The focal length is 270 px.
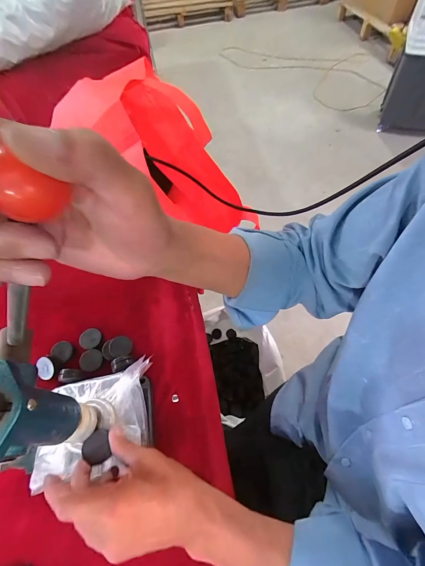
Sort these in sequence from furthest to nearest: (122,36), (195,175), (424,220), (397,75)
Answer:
(397,75), (122,36), (195,175), (424,220)

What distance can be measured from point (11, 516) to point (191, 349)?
29.4 centimetres

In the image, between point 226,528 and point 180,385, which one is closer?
point 226,528

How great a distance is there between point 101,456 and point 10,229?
273mm

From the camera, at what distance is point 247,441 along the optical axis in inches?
18.43

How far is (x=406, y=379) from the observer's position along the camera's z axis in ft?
0.865

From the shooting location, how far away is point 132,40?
1.005 metres

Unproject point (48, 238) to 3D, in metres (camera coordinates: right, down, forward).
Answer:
(-0.082, -0.022, 0.135)

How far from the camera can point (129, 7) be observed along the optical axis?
3.941 feet

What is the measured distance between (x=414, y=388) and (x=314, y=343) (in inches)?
34.16

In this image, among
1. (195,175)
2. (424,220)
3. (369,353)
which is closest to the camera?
(424,220)

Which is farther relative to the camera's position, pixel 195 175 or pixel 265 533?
pixel 195 175

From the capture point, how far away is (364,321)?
0.315 metres

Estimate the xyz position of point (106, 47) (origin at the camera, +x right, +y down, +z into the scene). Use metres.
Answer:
(-0.396, -0.878, 1.005)

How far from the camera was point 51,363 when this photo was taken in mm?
389

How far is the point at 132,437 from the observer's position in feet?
1.038

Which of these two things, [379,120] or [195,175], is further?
[379,120]

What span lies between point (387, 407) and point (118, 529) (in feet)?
0.931

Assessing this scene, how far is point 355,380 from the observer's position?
35.9cm

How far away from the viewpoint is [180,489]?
0.246 metres

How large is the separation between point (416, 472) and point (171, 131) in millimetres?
513

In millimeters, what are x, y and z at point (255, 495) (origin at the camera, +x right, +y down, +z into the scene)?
(63, 315, 399)

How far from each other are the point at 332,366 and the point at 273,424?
0.151 meters
